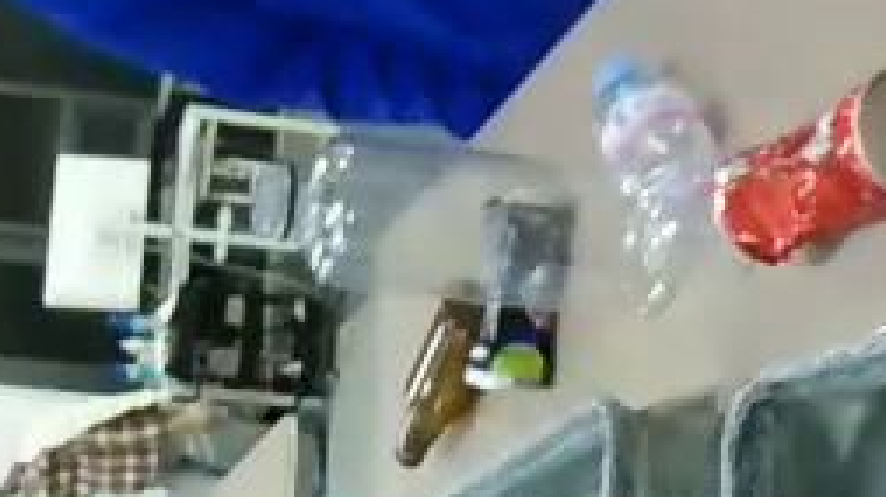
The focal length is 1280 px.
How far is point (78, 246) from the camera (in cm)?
514.6
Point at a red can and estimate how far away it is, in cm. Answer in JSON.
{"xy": [880, 155], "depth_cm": 45.3}
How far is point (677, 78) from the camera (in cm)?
70.8
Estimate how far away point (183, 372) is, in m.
4.644
